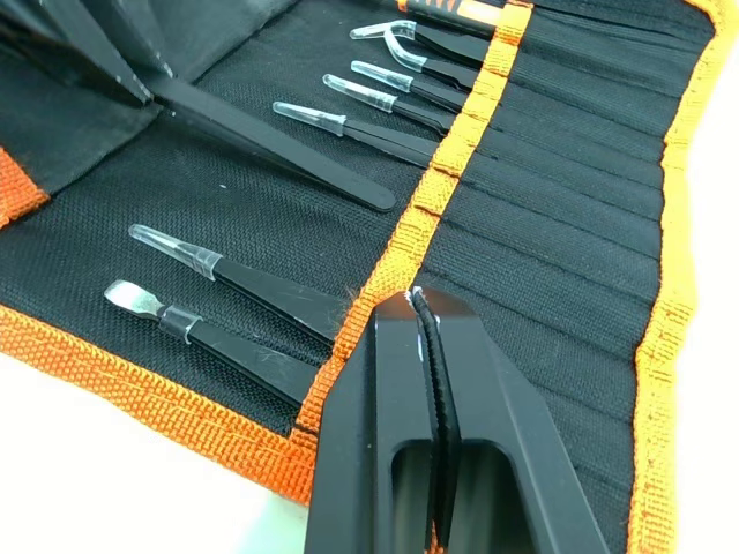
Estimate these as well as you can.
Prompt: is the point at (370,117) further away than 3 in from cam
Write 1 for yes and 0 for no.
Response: 1

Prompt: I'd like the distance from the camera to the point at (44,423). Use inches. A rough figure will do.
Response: Close to 4 in.

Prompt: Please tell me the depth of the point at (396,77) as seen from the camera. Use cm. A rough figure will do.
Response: Roughly 15 cm from the viewpoint.

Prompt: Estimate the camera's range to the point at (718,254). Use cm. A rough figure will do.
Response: The point at (718,254) sits about 12 cm away.

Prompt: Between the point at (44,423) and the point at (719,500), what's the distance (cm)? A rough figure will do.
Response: Somewhere around 14 cm.

